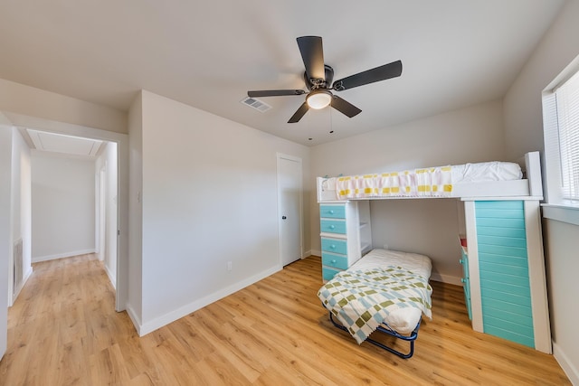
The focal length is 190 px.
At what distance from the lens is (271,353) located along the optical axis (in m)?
1.63

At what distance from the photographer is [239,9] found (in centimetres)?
119

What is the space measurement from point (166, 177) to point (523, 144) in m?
3.67

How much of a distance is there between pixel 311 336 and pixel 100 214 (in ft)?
17.9

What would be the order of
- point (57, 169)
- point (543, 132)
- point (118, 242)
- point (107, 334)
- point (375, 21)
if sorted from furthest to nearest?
point (57, 169) → point (118, 242) → point (107, 334) → point (543, 132) → point (375, 21)

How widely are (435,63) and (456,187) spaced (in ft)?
3.88

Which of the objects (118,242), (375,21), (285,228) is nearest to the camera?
(375,21)

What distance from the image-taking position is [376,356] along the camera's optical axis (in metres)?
1.56

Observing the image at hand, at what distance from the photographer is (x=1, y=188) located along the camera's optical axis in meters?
1.59

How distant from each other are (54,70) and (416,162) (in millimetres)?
4229

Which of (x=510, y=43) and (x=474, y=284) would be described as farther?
(x=474, y=284)

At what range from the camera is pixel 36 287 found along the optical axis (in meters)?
3.01

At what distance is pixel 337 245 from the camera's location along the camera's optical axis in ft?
9.24

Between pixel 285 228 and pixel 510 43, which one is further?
pixel 285 228

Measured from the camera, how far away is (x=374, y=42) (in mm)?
1482

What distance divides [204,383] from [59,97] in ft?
9.90

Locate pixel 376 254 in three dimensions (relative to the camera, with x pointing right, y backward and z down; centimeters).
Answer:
(135, -300, 95)

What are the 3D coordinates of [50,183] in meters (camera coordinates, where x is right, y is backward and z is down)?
(-5.65, -4.58, -0.24)

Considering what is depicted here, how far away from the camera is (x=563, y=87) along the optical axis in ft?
4.65

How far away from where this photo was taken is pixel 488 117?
248 centimetres

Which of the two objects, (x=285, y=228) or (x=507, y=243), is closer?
(x=507, y=243)

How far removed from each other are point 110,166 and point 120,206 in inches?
60.5

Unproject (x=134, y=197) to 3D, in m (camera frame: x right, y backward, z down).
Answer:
(-1.72, -2.15, 0.05)
